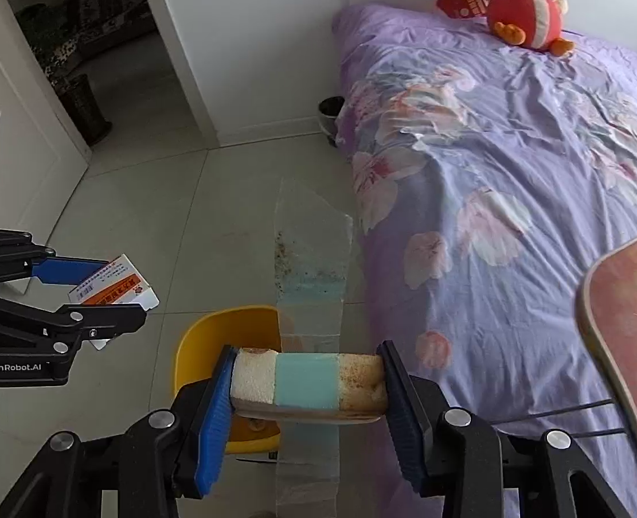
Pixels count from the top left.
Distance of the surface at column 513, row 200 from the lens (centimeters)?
45.8 cm

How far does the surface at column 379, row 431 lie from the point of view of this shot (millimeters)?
387 mm

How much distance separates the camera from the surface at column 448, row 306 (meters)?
0.377 m

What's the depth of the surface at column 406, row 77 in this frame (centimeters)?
62.5 cm

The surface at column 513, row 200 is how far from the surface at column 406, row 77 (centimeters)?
34.2 cm

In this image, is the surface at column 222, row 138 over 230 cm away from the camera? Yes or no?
No

